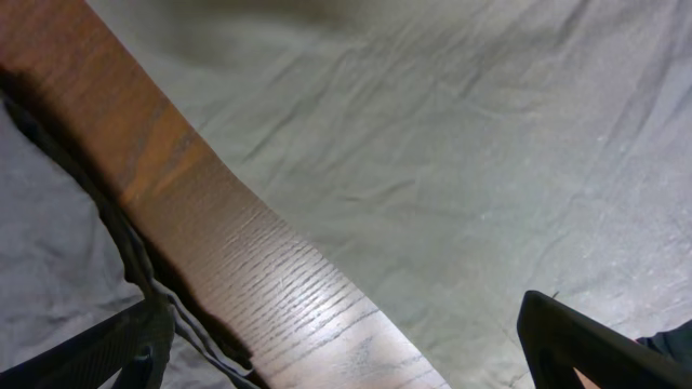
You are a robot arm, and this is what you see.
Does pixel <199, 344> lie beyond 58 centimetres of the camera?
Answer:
No.
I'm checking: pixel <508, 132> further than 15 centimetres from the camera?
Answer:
Yes.
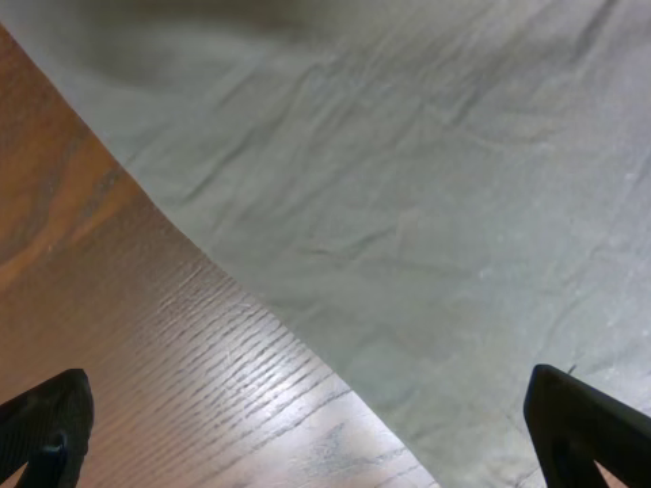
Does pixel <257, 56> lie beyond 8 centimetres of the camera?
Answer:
Yes.
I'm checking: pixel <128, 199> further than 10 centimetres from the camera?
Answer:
Yes.
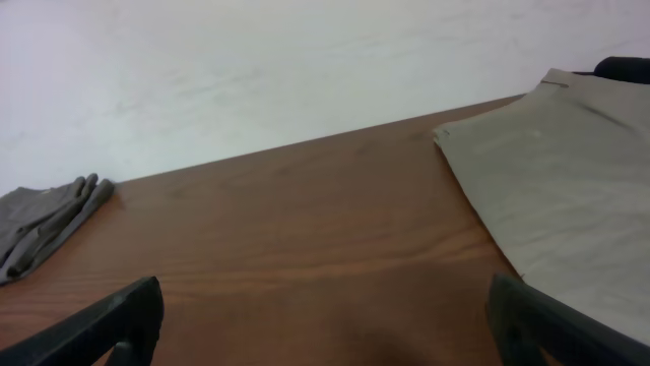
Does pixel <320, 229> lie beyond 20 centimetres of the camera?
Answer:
Yes.
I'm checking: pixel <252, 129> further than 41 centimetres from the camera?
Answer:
Yes.
